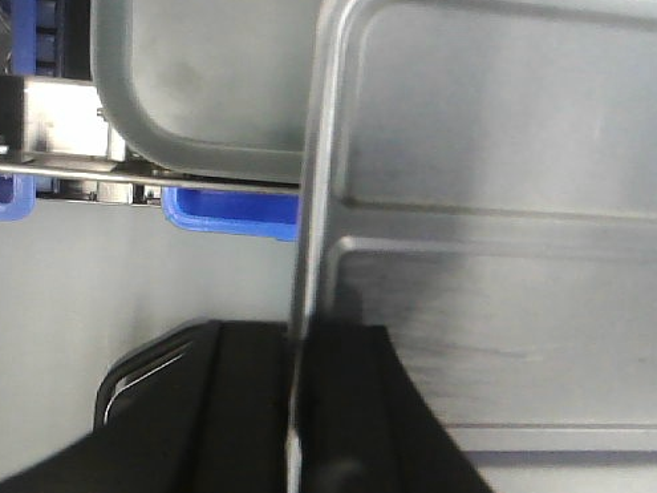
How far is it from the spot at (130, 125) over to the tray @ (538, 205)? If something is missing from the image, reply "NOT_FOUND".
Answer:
14.9 cm
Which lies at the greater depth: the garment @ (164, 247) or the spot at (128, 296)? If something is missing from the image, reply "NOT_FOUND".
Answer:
NOT_FOUND
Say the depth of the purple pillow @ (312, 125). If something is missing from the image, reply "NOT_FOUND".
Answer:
NOT_FOUND
